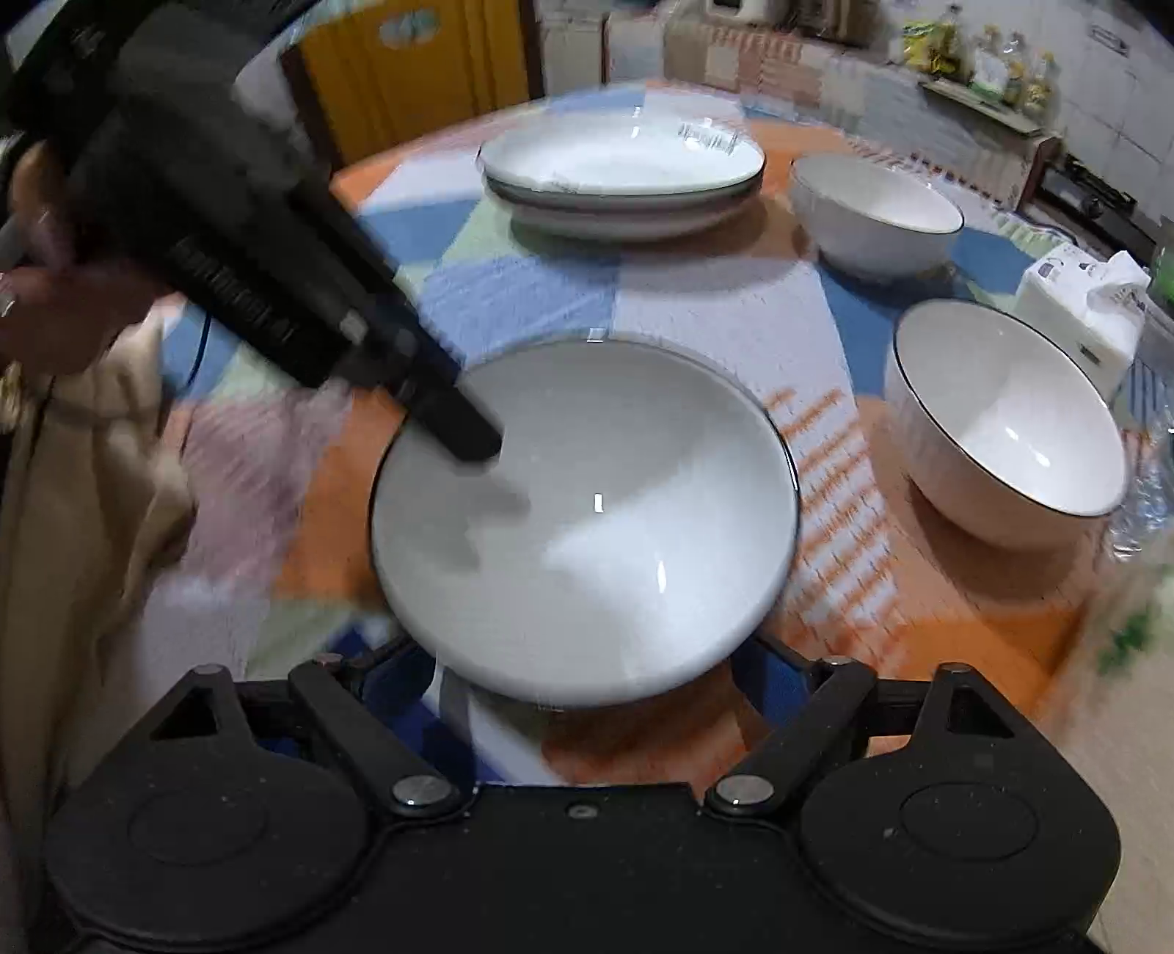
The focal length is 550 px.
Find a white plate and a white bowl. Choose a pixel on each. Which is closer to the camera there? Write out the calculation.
White plate: pixel (625, 541), depth ≈ 17.1 cm
White bowl: pixel (874, 220), depth ≈ 24.2 cm
Compare the depths: 17.1 < 24.2
Answer: white plate
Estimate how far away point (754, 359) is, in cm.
26.3
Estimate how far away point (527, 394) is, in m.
0.175
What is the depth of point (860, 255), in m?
0.271
